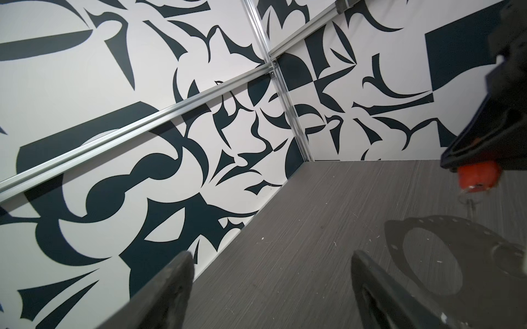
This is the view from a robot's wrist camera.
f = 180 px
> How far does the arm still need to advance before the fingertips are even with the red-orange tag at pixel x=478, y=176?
45 millimeters along the approach axis.
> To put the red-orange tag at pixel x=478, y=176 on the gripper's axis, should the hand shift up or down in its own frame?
You'd move up.
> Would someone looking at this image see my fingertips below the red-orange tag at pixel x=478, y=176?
Yes.
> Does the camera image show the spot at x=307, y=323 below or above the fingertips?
In the camera image, the spot at x=307, y=323 is below the fingertips.
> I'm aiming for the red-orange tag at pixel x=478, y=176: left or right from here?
Right.
